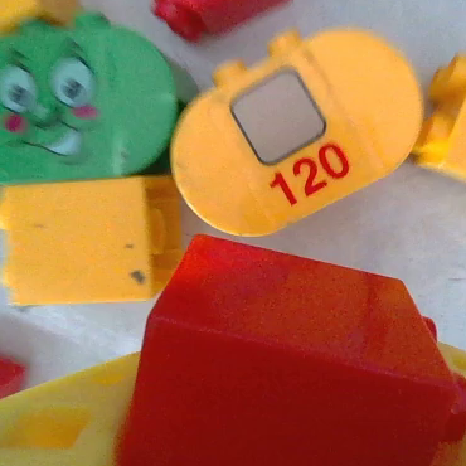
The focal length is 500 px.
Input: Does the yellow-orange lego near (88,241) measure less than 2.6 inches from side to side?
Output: yep
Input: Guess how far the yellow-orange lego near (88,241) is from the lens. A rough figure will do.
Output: It's about 5 inches away.
